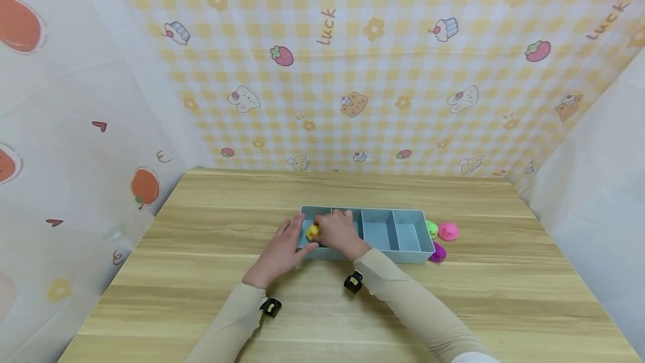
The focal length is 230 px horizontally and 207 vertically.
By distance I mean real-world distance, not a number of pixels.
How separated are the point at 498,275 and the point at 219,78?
2.540 feet

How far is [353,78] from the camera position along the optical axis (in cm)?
50.9

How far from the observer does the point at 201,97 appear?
0.548m

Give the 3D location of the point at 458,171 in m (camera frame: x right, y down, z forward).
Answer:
(0.403, -0.035, 0.715)

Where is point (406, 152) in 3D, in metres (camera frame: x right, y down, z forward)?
(0.227, -0.089, 0.660)

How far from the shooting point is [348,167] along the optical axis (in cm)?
71.8

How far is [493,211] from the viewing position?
2.056ft

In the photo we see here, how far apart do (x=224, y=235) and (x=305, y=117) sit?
37.2cm

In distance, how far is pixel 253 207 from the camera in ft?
1.983

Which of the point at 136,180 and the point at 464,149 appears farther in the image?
the point at 464,149

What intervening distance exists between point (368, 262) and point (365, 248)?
3.5 cm

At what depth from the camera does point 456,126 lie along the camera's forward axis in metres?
0.594

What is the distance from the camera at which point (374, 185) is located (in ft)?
2.265

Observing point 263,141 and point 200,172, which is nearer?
point 263,141

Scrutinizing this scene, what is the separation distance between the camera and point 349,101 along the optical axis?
54.9 centimetres

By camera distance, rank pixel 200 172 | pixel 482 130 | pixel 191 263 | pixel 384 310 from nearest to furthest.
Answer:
pixel 384 310 < pixel 191 263 < pixel 482 130 < pixel 200 172

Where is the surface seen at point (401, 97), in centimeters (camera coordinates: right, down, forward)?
(17.7, -21.7, 54.7)

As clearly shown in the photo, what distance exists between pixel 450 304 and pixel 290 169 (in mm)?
543

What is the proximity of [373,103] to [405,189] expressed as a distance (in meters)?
0.291

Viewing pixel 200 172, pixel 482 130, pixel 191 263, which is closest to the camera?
pixel 191 263

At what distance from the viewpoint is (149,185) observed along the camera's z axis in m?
0.606

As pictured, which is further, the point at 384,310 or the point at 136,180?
the point at 136,180

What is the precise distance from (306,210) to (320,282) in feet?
0.626
